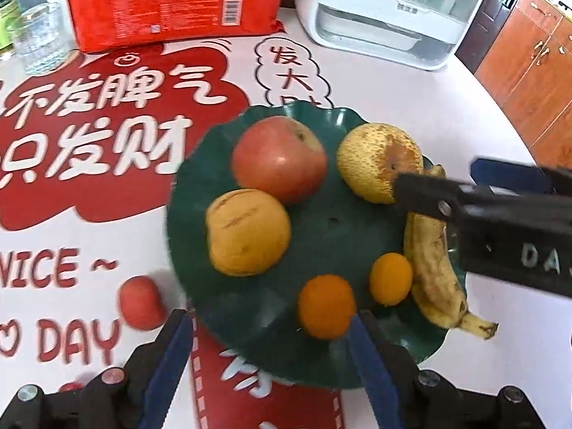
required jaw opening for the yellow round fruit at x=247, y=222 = 50 mm.
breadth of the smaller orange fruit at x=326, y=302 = 34 mm.
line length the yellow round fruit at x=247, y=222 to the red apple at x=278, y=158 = 51 mm.
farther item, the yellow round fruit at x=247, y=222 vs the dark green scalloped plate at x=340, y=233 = The dark green scalloped plate.
